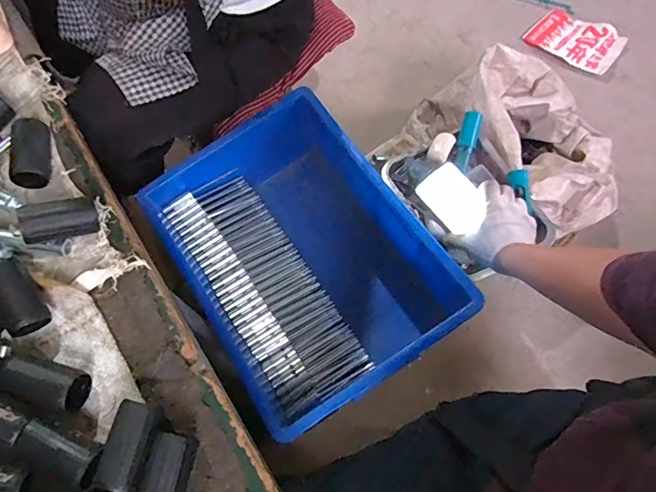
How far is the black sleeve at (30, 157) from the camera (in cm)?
43.8
